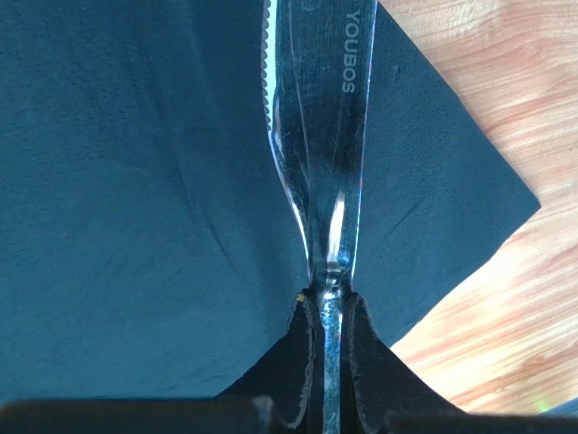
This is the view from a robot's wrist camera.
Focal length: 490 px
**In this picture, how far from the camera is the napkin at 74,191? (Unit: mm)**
About 152 mm

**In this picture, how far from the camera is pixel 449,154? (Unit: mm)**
About 181 mm

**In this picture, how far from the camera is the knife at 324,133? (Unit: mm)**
About 116 mm

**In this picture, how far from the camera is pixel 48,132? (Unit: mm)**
About 142 mm

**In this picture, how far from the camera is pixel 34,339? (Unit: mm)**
About 178 mm

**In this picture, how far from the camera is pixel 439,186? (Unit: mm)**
About 188 mm

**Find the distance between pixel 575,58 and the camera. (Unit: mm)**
About 175 mm

